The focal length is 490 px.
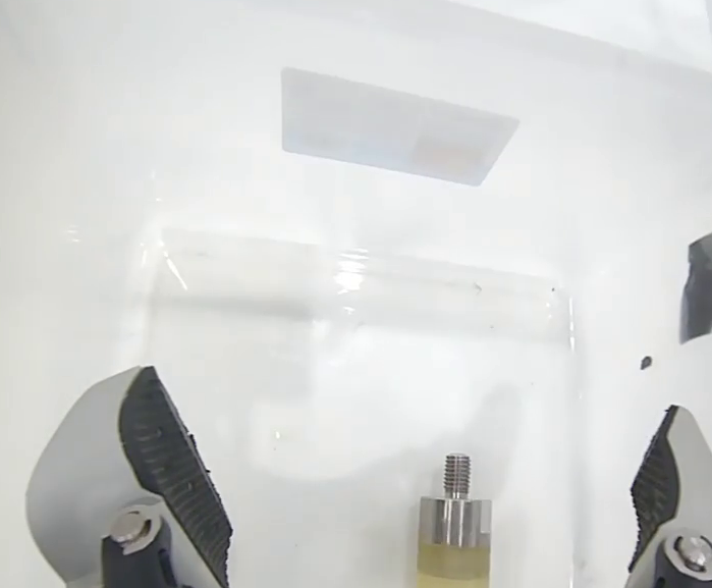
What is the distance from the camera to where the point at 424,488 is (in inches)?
6.55

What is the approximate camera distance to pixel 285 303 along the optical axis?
18.5 centimetres

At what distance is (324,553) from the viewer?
6.12 inches

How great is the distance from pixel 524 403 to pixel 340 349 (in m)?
0.074

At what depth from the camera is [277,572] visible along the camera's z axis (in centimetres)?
15.2

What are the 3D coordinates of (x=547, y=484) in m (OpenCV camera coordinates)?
(0.073, 0.072, 0.172)

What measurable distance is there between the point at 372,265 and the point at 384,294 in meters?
0.012

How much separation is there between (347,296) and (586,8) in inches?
7.83

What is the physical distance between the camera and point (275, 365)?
0.176 meters

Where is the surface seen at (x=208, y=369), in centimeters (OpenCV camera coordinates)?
(-5.2, 2.7, 17.5)

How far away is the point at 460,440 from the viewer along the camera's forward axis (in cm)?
17.4

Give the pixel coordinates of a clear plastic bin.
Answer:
(349, 174)

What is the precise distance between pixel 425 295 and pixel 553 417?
70 mm

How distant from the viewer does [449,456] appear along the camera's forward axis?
16.3cm

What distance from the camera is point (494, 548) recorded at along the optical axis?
6.38 inches
